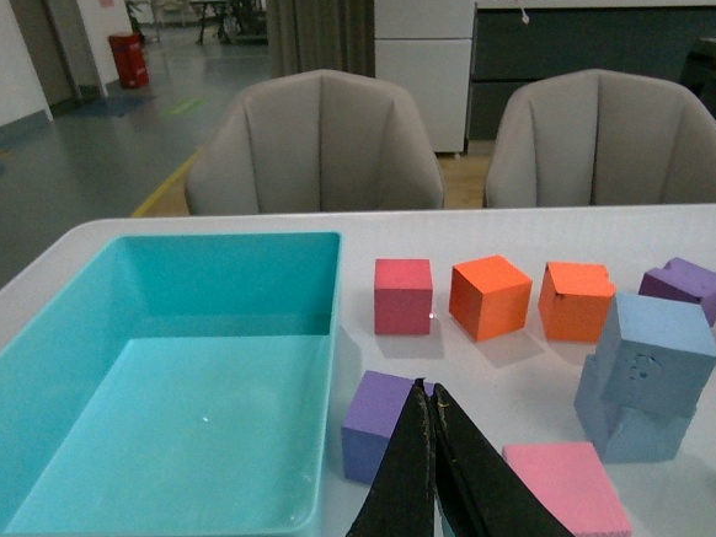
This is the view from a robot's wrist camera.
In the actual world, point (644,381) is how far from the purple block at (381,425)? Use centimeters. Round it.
roughly 18 cm

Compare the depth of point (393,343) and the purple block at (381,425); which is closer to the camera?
the purple block at (381,425)

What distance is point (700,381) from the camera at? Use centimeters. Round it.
roughly 31 cm

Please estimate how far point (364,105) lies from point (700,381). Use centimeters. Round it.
roughly 77 cm

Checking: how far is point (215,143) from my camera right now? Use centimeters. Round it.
roughly 93 cm

